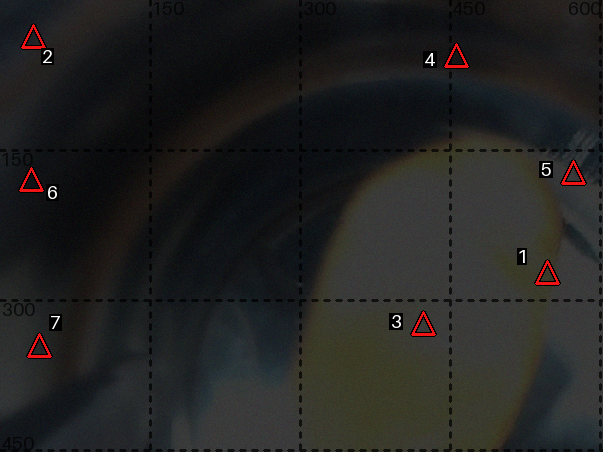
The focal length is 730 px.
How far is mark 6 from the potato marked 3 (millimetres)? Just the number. 88
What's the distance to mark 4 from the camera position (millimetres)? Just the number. 184
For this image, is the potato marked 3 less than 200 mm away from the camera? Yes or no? Yes.
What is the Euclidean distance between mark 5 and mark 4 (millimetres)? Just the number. 44
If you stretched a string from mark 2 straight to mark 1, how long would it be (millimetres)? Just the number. 118
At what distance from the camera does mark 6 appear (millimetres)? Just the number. 164
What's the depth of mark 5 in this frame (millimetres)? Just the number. 189
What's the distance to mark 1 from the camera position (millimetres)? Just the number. 149
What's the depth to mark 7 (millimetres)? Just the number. 181
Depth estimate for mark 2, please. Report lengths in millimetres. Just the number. 161
